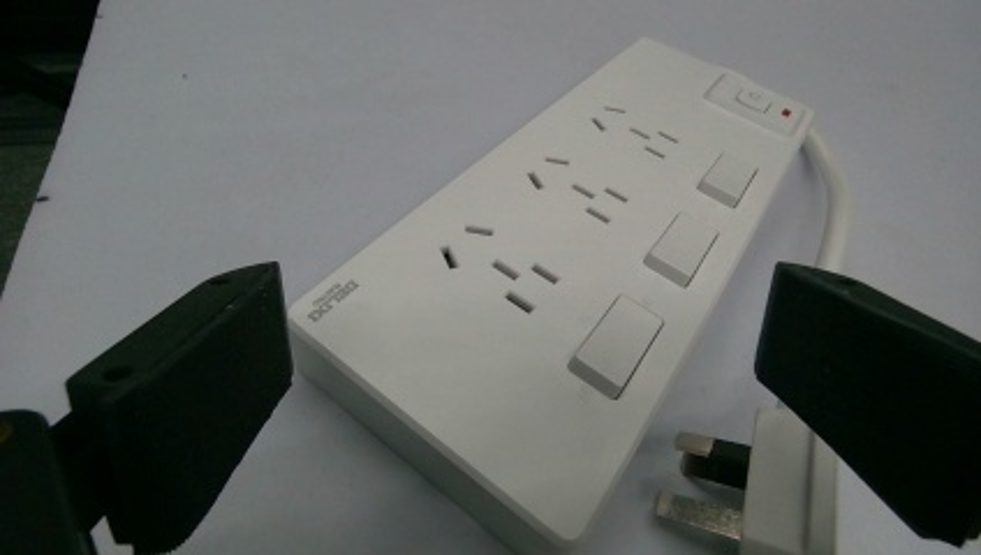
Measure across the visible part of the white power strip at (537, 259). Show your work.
Actual size ≈ 8.6 cm
Endpoints: (428, 199), (691, 345)
Size in the image = √((691 - 428)² + (345 - 199)²) = 301 px
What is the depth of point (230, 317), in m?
0.072
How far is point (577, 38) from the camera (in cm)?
27.8
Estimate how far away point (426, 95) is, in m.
0.229
